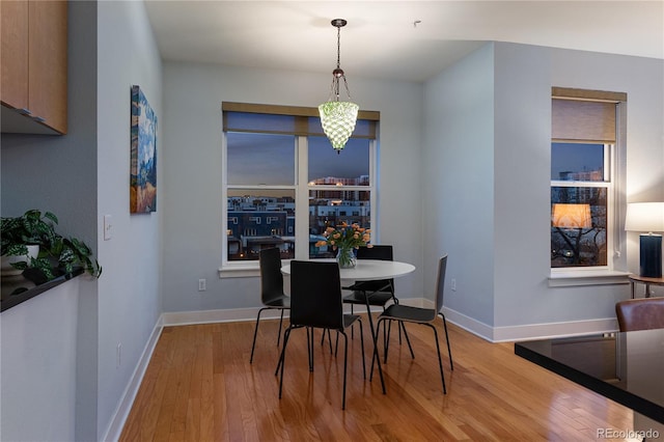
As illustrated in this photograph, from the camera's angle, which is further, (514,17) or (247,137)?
(247,137)

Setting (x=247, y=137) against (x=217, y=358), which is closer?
(x=217, y=358)

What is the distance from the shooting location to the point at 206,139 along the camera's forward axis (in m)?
4.26

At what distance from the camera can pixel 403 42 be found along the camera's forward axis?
3.65m

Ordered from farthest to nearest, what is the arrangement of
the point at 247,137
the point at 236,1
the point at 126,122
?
the point at 247,137 → the point at 236,1 → the point at 126,122

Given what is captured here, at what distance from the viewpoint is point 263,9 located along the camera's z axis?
3.06 meters

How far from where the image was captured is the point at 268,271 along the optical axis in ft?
10.6

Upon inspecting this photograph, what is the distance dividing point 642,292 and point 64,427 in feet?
15.5

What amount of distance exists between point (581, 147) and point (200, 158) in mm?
3857

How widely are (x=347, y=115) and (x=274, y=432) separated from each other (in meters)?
2.31

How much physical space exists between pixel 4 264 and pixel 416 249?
13.3 ft

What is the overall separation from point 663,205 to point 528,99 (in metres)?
1.53

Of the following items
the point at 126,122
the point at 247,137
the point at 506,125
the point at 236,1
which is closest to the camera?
the point at 126,122

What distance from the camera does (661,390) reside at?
29.2 inches

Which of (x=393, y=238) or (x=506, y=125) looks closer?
(x=506, y=125)

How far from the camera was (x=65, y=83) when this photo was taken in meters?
1.71

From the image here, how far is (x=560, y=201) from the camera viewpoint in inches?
159

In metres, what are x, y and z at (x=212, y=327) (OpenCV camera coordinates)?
(-1.20, 1.06, 4.10)

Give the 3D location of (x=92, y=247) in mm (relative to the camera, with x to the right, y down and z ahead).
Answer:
(-1030, 114, 1767)

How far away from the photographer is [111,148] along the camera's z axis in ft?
6.61

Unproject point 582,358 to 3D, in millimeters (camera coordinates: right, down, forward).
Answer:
(559, 307, 916)

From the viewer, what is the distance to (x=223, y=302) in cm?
430

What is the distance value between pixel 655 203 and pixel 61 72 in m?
4.52
